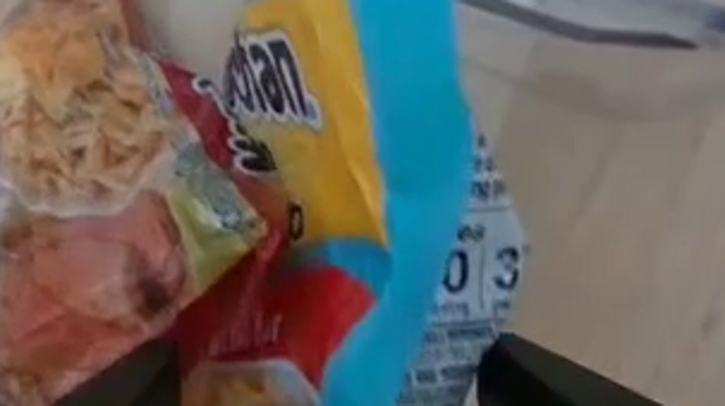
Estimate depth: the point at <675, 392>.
0.200m
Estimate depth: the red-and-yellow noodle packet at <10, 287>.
0.112m
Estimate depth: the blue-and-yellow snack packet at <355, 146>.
0.091m
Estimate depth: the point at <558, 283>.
0.201m
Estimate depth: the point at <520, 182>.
0.203m
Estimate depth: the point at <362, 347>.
0.089m
